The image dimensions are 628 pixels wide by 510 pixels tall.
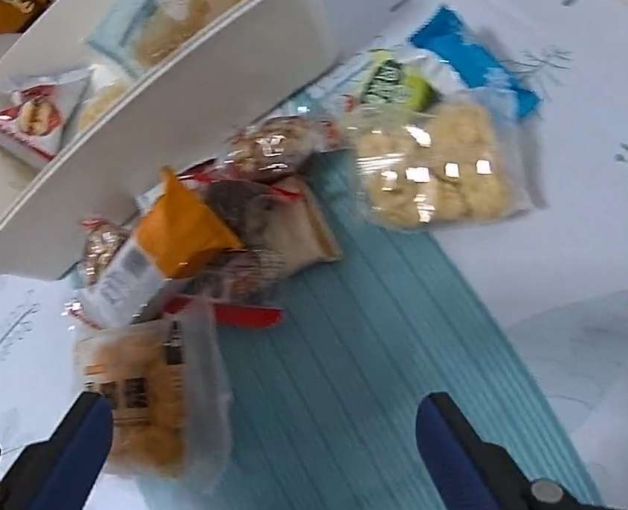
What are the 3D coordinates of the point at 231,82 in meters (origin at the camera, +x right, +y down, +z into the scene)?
(-0.046, -0.102, 0.251)

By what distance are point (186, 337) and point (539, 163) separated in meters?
0.204

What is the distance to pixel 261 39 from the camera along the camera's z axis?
0.765 feet

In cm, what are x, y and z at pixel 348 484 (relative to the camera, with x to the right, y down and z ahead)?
(1.9, 11.0, 20.0)

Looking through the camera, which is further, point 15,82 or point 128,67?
point 15,82

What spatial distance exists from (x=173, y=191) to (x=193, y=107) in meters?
0.063

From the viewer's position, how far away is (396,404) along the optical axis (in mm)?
205

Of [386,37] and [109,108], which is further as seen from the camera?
[386,37]

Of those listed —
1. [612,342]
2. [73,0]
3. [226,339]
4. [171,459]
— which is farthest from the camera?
[73,0]

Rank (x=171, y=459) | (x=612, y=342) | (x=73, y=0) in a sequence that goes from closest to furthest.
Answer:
(x=612, y=342)
(x=171, y=459)
(x=73, y=0)

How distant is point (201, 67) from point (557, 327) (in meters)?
0.224

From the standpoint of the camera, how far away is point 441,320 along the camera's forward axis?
21.0 cm

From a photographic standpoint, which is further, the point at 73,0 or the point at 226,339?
the point at 73,0

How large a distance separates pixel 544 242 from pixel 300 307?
13.0cm

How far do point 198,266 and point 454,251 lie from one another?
0.129m

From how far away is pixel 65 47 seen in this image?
382 mm

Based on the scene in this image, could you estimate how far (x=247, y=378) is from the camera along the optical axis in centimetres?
23.9

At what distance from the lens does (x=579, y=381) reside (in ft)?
0.578

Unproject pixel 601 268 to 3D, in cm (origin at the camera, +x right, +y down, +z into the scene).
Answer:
(13.8, 0.5, 18.7)

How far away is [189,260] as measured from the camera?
0.726ft

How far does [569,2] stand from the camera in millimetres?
233

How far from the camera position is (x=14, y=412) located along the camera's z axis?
0.308m

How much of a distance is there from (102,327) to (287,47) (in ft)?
0.667
